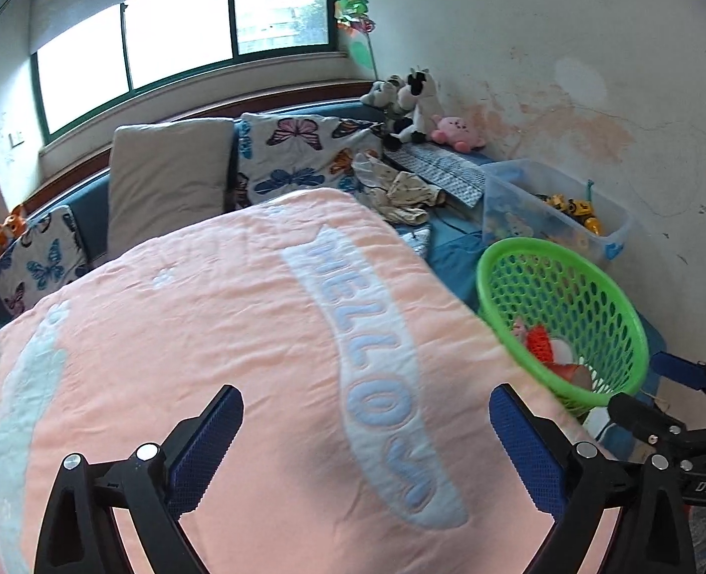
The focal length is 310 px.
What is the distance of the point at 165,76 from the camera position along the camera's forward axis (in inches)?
50.27

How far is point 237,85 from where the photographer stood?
4.686 feet

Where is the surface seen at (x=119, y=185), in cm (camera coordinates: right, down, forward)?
(-84.9, -37.8, 83.6)

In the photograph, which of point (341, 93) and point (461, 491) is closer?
point (461, 491)

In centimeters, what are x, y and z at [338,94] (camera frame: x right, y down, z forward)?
(-8.7, -101.6, 139.1)

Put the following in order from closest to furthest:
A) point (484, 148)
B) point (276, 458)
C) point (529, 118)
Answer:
point (276, 458) < point (529, 118) < point (484, 148)

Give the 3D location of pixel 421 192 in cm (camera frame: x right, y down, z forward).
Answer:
(24.7, -34.6, 106.0)

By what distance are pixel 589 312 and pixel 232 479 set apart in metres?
0.515

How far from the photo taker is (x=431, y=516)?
169 millimetres

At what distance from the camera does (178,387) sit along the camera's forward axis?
0.841 feet

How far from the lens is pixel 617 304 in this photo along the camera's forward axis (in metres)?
0.325

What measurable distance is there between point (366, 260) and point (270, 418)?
0.750 feet

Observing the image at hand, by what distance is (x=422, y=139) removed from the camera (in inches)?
44.13

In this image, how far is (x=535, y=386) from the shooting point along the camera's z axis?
0.236 m

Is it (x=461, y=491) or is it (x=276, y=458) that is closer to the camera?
(x=461, y=491)

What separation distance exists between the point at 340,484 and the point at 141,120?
194.0cm

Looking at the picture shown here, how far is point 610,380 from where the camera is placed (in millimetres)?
293

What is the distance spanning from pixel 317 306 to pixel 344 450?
0.528 ft

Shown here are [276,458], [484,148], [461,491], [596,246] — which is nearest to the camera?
[461,491]

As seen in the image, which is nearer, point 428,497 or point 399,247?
point 428,497

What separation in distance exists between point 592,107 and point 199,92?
6.074 ft

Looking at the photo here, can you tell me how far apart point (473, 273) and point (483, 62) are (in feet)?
2.748

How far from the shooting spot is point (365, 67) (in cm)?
141.3
